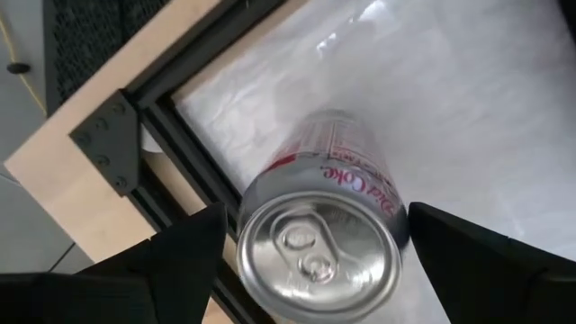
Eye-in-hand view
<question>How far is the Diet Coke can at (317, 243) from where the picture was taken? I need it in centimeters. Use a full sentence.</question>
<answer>The Diet Coke can at (317, 243) sits 9.0 cm from the camera.</answer>
